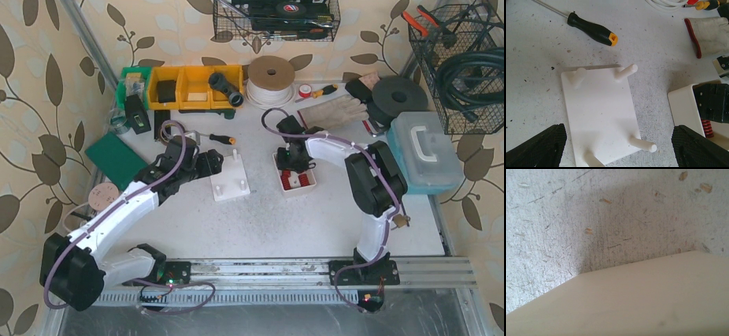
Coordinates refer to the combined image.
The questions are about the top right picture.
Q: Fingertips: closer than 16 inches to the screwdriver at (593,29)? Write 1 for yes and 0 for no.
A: 1
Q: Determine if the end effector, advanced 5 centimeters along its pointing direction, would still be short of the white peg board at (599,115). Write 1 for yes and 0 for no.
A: 1
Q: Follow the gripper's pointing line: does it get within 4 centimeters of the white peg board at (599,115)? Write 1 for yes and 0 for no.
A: 0
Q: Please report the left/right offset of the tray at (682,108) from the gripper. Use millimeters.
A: 132 millimeters right
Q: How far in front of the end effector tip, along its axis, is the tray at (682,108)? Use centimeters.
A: 16.9 centimeters
